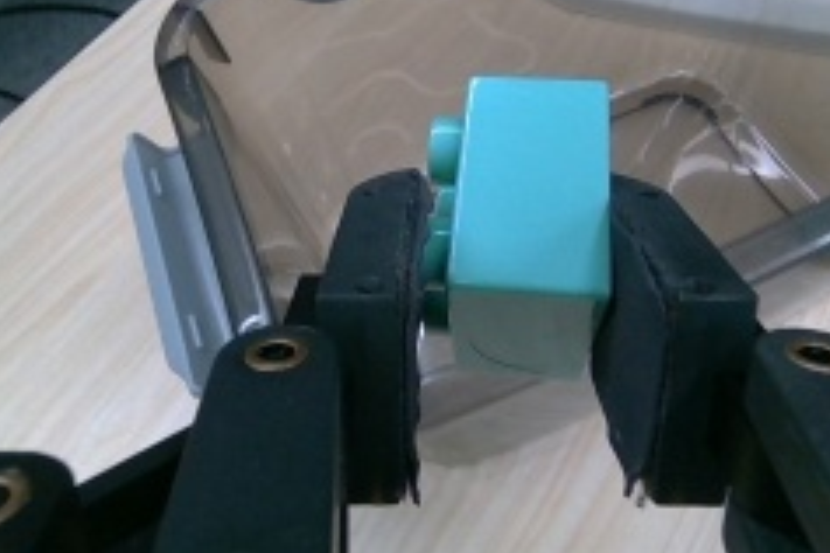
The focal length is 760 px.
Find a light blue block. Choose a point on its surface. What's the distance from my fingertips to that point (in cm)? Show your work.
Where the fingertips would meet: pixel (505, 250), depth ≈ 11.4 cm
Light blue block: pixel (530, 215), depth ≈ 9.7 cm
Forward = object depth - fingertip depth = 9.7 - 11.4 = -1.7 cm
Right of the fingertips ≈ 0.2 cm
Down from the fingertips ≈ -0.5 cm
Distance = √(forward² + right² + down²) = √((-1.7)² + 0.2² + (-0.5)²) = 1.8 cm
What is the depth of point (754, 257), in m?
0.168
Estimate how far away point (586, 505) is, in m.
0.266
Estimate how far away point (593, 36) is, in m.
0.370
